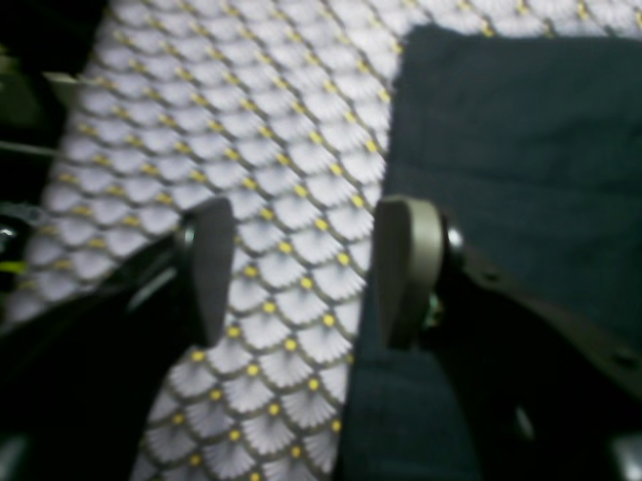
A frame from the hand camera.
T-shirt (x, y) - 561,188
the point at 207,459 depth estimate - 0.218 m
